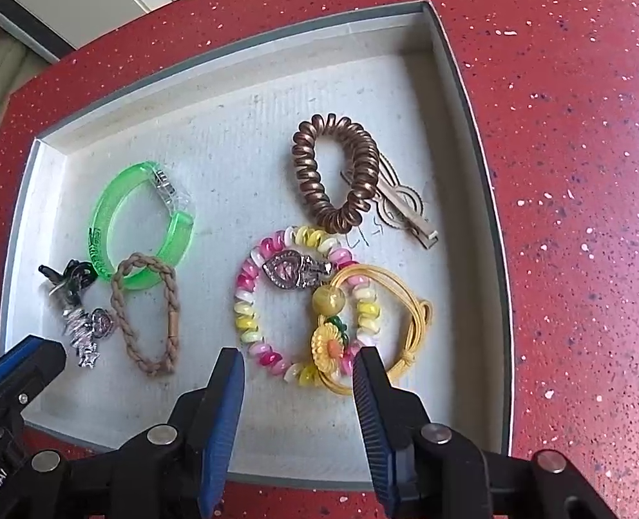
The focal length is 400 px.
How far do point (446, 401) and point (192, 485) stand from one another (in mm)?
110

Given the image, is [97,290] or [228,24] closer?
[97,290]

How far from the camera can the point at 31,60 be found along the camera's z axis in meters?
0.810

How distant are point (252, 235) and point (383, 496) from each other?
14.0 cm

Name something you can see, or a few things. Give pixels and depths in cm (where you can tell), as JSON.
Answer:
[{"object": "pink-yellow coil band", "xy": [301, 304]}, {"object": "brown coil band", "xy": [339, 172]}, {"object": "red speckled table", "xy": [629, 208], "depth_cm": 14.3}, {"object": "yellow flower tie", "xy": [333, 346]}]

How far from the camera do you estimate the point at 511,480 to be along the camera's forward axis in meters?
0.068

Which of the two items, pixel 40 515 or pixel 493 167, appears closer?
pixel 40 515

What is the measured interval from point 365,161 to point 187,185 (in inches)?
4.11

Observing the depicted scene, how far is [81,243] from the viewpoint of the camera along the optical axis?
0.755 feet

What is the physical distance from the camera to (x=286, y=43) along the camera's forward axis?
0.188 metres

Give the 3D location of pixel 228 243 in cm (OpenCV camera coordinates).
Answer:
(-4.5, -0.8, 19.2)

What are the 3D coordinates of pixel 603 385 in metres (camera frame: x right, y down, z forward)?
(0.122, 0.053, 0.130)

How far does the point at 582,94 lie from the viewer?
16.0 centimetres

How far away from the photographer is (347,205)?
6.32 inches

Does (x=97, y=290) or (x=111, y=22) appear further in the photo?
(x=111, y=22)

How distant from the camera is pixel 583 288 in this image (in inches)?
5.64

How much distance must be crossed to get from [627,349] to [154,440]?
0.586 feet

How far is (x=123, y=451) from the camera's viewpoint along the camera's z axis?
0.226 ft
